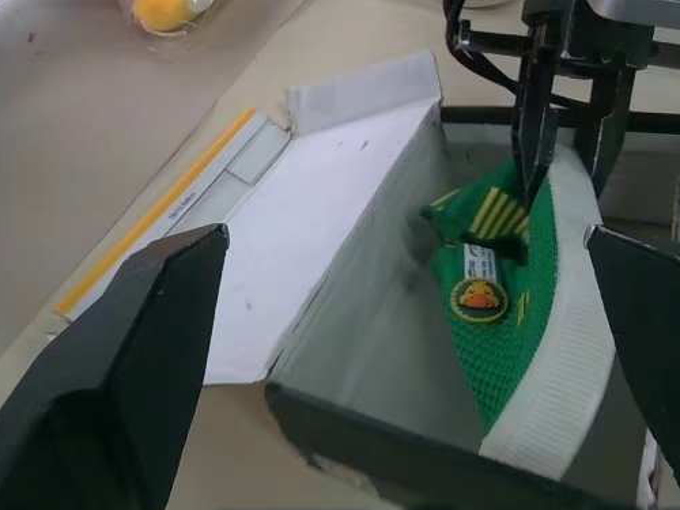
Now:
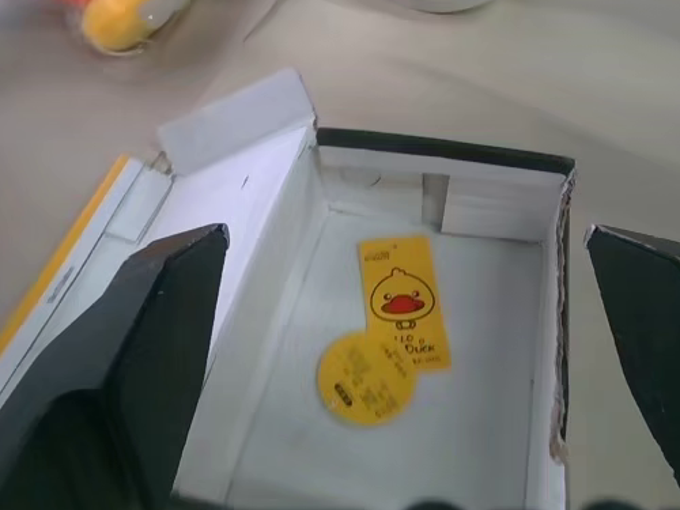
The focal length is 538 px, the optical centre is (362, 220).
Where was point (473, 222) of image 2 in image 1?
hidden
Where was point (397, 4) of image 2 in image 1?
out of view
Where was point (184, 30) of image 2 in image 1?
[225, 15]
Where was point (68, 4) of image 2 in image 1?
out of view
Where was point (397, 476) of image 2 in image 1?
hidden
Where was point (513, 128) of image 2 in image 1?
hidden
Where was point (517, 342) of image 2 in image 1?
hidden
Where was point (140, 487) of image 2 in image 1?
on the gripper
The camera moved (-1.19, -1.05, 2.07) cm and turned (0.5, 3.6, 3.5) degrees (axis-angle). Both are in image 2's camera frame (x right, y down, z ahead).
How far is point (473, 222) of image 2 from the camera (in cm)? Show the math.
Same point in image 1: hidden, so can't triangulate
Depth ≈ 27.4 cm
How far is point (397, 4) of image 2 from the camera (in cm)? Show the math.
Same point in image 1: out of view, so can't triangulate
Depth ≈ 41.3 cm
